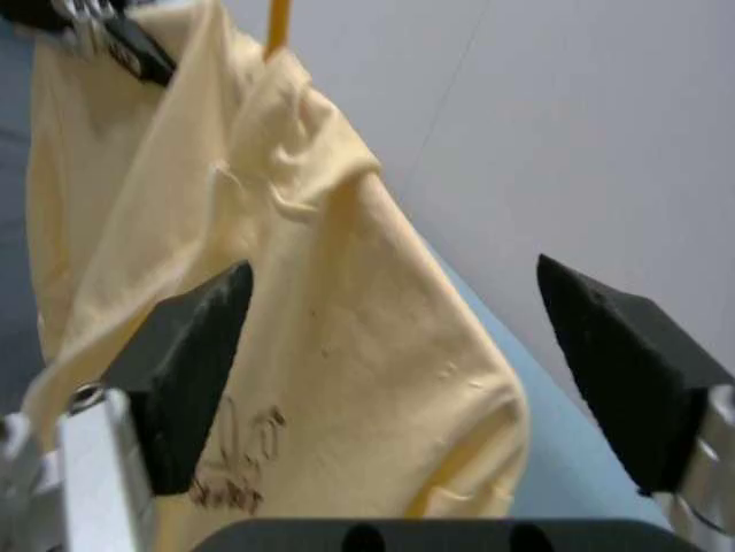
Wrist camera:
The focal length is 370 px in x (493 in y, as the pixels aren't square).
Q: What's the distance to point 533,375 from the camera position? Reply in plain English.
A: 60.5 centimeters.
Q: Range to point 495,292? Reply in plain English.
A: Roughly 70.8 centimeters from the viewpoint.
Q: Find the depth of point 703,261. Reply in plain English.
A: 52.5 centimeters or so.
